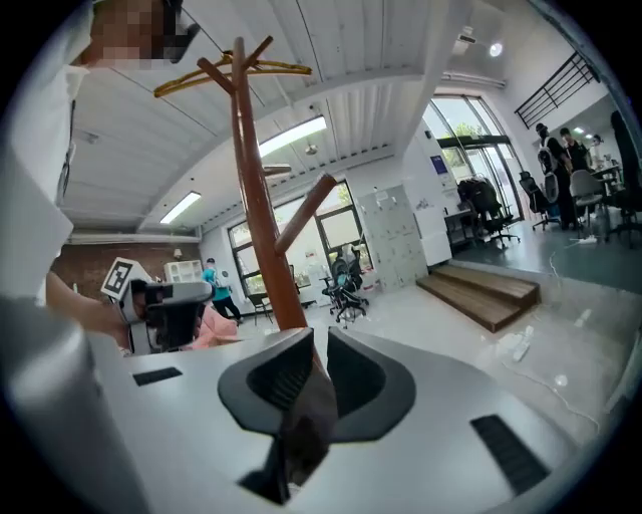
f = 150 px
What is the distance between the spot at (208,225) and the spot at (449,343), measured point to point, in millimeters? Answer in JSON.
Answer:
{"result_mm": 5451}
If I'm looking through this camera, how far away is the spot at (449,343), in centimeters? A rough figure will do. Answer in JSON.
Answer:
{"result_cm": 95}
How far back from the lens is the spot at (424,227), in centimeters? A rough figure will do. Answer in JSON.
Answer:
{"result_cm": 245}
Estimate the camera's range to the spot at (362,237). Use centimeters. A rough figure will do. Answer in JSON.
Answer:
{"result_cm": 341}
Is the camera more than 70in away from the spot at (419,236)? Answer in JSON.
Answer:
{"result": true}
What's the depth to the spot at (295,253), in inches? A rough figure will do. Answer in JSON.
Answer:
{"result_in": 146}
